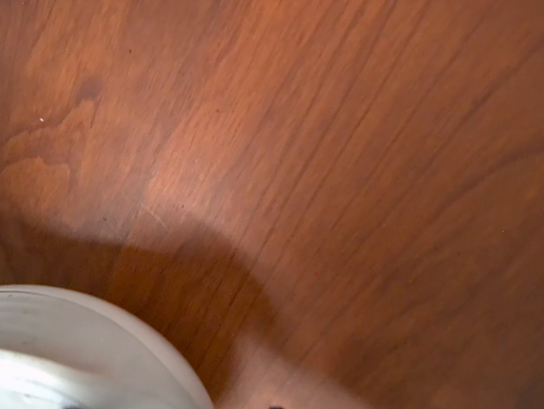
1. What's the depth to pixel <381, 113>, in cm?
Around 10.4 centimeters
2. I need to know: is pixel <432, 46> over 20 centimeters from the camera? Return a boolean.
False
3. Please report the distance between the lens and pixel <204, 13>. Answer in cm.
Around 10.6 centimeters
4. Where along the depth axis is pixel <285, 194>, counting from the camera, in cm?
Around 11.0 centimeters
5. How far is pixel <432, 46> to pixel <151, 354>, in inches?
Around 3.9 inches
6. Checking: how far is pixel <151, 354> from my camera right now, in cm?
Around 9.8 centimeters
